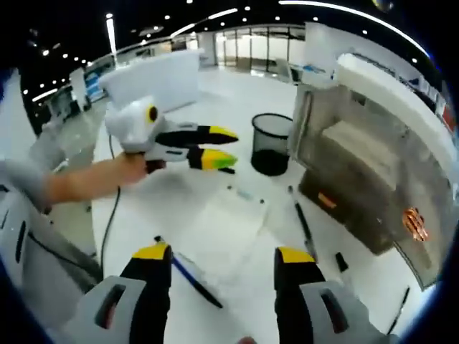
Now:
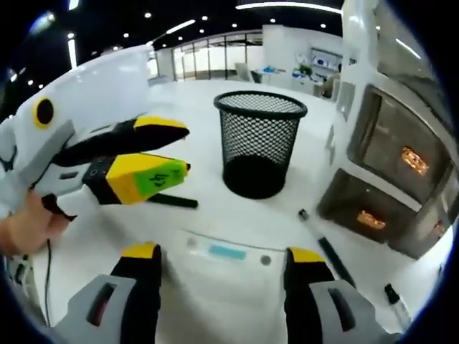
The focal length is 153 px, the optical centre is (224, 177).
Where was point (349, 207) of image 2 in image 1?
[315, 189]
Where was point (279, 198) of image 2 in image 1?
[280, 177]
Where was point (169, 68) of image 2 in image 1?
[210, 51]
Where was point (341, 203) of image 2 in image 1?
[311, 186]
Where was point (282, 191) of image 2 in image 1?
[284, 173]
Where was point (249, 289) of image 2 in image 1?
[253, 217]
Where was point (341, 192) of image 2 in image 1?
[310, 179]
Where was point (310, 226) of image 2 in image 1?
[293, 196]
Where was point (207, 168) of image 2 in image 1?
[242, 154]
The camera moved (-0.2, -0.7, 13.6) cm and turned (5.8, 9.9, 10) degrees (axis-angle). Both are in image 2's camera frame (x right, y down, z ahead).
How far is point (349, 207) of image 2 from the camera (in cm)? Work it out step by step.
Same point in image 1: (315, 189)
Lens distortion: too large to triangulate
Depth by eye ≈ 10.3 cm
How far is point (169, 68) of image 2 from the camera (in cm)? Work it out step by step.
Same point in image 1: (210, 51)
Lens distortion: too large to triangulate
Depth by eye ≈ 467.3 cm
